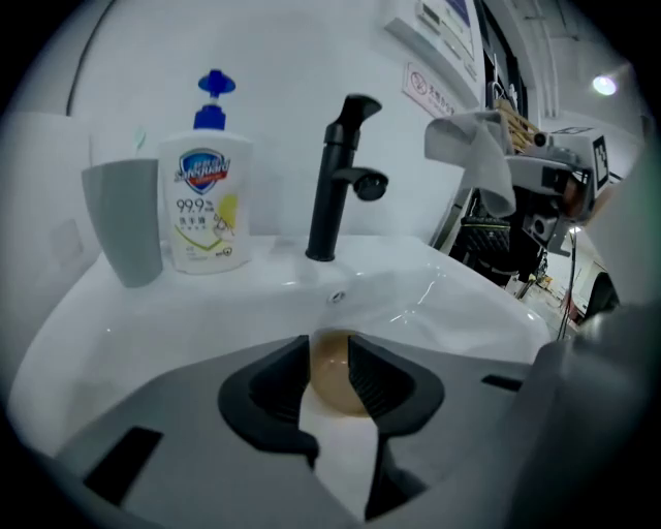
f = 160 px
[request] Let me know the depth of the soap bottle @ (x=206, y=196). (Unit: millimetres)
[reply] 112
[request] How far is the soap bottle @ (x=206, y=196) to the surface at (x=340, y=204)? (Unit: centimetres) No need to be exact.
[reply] 15
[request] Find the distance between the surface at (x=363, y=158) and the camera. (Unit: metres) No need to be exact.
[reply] 0.28
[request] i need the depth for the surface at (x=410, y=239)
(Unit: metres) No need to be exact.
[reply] 0.41
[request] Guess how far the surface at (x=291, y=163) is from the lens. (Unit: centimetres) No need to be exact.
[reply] 23
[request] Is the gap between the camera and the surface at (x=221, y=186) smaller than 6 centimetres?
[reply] nope
